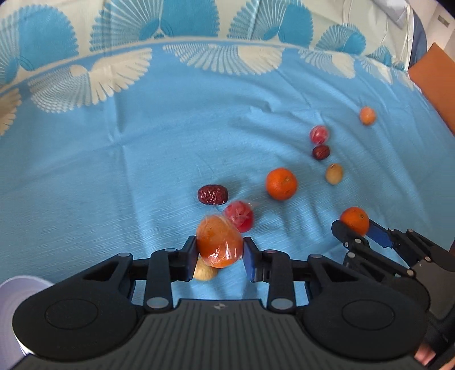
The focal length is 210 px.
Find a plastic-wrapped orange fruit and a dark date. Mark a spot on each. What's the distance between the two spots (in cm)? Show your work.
Plastic-wrapped orange fruit: pixel (219, 245), depth ≈ 13.8 cm
Dark date: pixel (213, 194), depth ≈ 22.1 cm
Gap in the image plane ≈ 3.3 cm
Depth gap = 22.1 - 13.8 = 8.3 cm
Distance = √(gap in the image plane² + depth gap²) = √(3.3² + 8.3²) = 8.9 cm
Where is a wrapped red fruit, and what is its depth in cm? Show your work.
Location: (239, 216)
Edge pixels: (230, 203), (252, 226)
Size in pixels = √((252 - 230)² + (226 - 203)²) = 32 px
Actual size ≈ 3.3 cm
Depth = focal length · actual size / size in pixels = 210 · 3.3 / 32 = 21.7 cm
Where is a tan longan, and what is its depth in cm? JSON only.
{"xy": [204, 273], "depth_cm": 18.0}
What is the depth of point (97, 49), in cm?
29.8
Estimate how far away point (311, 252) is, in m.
0.216
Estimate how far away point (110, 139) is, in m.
0.250
